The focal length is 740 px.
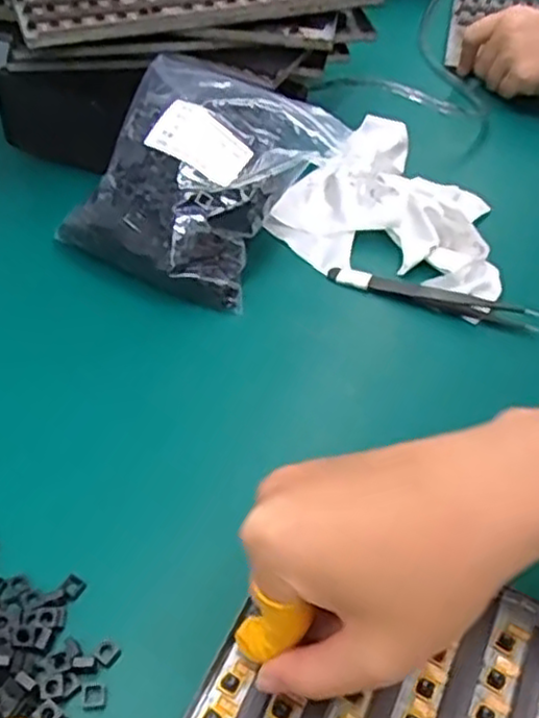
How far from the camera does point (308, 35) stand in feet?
1.64

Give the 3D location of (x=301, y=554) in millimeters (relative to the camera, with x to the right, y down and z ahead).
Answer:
(10, 62, 232)

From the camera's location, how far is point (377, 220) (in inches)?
19.15

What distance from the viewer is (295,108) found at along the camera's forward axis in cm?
48.1

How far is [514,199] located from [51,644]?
469 mm

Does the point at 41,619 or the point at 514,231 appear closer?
the point at 41,619

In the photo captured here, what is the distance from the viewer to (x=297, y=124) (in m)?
0.48

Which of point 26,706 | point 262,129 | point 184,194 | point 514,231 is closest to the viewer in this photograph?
point 26,706

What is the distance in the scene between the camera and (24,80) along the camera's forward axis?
506 millimetres

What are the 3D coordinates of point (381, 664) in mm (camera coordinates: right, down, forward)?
(36, 98, 237)

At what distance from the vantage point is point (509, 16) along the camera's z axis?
0.59 metres

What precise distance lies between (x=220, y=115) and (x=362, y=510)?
0.31m

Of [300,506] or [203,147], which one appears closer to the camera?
[300,506]

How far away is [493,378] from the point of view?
44.0cm

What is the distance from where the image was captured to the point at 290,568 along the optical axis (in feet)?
0.77

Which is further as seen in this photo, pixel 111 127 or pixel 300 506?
pixel 111 127

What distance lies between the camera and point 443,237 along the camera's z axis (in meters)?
0.47

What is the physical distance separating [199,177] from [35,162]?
0.610 feet

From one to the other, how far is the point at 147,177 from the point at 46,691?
0.28m

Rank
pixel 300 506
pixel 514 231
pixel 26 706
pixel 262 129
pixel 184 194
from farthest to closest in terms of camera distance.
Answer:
pixel 514 231, pixel 262 129, pixel 184 194, pixel 26 706, pixel 300 506

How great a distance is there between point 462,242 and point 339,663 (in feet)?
0.97

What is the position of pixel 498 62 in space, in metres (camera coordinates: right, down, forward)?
(0.184, -0.239, 0.599)

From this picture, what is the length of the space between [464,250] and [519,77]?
217mm
